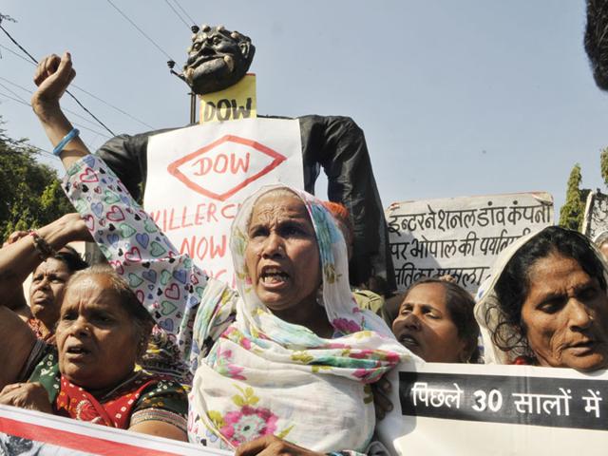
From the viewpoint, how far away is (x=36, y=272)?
3238 mm

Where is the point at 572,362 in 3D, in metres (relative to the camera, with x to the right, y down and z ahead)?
(0.63, 0.31, 1.50)

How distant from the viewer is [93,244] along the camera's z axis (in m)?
4.27

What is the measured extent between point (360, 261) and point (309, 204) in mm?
2085

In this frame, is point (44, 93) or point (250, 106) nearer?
point (44, 93)

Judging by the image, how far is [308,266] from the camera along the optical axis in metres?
1.71

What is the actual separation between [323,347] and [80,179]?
104 cm

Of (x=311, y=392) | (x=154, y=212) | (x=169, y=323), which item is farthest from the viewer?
(x=154, y=212)

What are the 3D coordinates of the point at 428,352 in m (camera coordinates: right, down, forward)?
(0.47, 0.47, 2.41)

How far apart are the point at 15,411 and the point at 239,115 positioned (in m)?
2.52

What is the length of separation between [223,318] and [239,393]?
305 millimetres

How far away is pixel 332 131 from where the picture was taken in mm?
3924

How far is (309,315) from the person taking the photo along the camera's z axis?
1751 mm

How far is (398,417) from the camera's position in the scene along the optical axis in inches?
60.9

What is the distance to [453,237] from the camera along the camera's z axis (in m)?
3.87

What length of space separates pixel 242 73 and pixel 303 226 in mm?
2529

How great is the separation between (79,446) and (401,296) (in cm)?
159

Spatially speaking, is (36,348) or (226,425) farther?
(36,348)

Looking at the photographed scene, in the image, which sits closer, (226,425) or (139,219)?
(226,425)

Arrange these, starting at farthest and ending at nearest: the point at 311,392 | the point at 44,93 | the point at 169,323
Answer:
the point at 44,93 > the point at 169,323 > the point at 311,392

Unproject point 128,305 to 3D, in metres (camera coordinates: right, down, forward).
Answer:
(-0.56, 0.25, 2.06)

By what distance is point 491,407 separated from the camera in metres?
1.46

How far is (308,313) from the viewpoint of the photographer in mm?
1750
